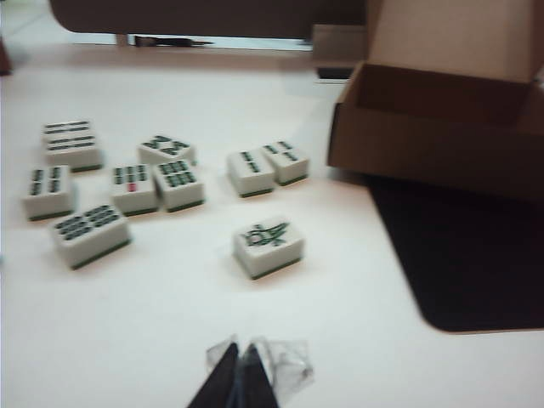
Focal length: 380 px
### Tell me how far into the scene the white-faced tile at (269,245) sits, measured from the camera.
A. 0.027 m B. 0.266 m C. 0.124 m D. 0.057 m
B. 0.266 m

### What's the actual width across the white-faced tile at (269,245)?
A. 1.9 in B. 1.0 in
A. 1.9 in

